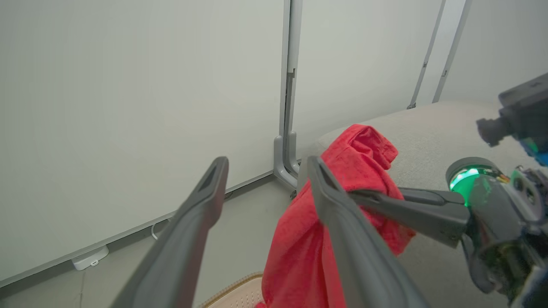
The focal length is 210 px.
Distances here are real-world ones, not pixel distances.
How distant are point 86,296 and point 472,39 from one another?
191.4cm

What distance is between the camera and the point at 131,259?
2.076 ft

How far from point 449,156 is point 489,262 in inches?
19.05

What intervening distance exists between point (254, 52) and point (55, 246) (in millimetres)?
791

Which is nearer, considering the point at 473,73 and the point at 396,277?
the point at 396,277

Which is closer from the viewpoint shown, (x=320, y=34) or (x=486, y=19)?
(x=320, y=34)

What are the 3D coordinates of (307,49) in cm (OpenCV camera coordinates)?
(12.5, -36.3, 77.6)

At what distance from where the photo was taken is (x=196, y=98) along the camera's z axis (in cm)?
60.6

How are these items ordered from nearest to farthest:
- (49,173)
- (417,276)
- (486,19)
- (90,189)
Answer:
(417,276), (49,173), (90,189), (486,19)

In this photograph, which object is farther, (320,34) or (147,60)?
(320,34)

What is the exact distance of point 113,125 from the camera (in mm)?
508

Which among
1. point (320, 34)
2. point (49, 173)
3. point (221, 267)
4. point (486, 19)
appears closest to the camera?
point (49, 173)

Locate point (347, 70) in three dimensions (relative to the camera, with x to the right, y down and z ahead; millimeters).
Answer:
(330, -346, 937)

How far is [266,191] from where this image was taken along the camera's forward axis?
0.93 m

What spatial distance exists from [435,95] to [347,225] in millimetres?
1601

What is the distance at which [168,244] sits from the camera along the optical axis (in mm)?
61

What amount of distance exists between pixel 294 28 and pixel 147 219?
803 mm

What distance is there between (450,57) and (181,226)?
5.266 ft

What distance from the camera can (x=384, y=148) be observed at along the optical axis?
0.723 ft

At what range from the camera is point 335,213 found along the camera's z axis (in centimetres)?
6.8

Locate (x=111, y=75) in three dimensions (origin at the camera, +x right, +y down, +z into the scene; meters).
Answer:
(-0.375, -0.164, 0.468)

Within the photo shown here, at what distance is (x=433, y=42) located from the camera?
1.21m

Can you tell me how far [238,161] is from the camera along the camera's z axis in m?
0.80
